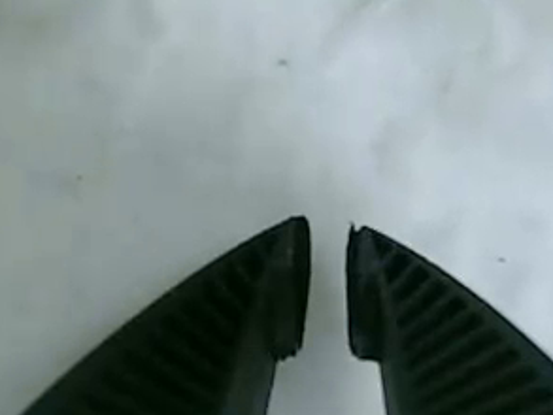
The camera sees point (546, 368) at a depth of 10 cm.
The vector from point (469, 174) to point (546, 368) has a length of 4 cm.
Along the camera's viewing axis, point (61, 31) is 14 cm out.
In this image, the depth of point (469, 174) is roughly 14 cm.
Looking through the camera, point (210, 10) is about 14 cm away.
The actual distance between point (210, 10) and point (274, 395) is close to 6 cm.
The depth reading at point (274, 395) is 14 cm.
